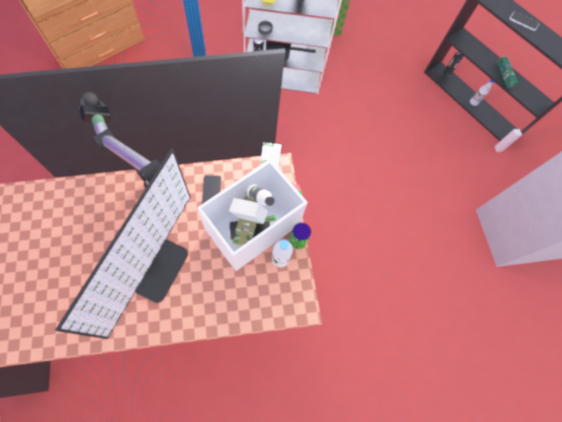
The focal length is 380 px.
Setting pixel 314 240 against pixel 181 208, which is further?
pixel 314 240

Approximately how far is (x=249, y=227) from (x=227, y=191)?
152 mm

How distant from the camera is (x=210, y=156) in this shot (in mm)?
2135

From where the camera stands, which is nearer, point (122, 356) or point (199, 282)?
point (199, 282)

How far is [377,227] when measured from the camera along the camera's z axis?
2414 millimetres

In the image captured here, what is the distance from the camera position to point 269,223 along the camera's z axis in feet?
4.758

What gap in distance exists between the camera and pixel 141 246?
45.29 inches

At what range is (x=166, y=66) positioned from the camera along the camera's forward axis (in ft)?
4.786

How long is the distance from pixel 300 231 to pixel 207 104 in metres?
0.783

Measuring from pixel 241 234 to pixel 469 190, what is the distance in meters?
1.838

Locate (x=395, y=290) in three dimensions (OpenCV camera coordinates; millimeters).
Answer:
(663, 461, 2276)

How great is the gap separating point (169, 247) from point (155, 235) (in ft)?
0.584

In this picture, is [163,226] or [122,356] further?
[122,356]

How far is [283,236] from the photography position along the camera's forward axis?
4.731ft

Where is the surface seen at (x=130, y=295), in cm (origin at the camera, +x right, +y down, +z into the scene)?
(-49.6, 27.8, 123.0)

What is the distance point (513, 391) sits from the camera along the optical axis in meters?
2.123

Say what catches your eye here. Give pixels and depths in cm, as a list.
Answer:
- monitor (134, 257): 113.0 cm
- box (248, 210): 124.9 cm
- can (299, 235): 132.4 cm
- bottle (282, 253): 126.5 cm

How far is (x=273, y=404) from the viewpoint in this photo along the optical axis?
200.1 cm
